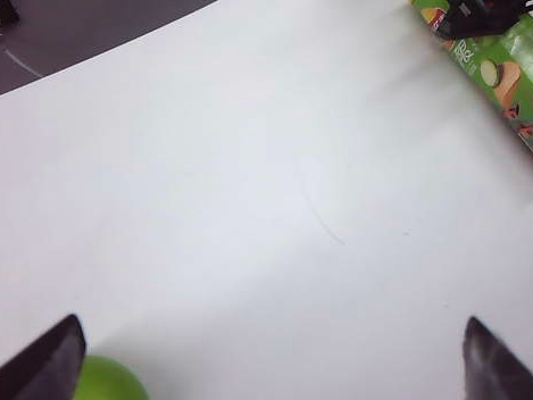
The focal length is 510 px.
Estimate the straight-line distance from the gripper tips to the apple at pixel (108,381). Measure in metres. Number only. 0.234
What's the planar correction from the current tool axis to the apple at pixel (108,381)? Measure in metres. 0.106 left; 0.175 down
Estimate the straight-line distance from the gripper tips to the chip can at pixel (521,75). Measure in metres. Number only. 0.368
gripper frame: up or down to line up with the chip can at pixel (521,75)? down
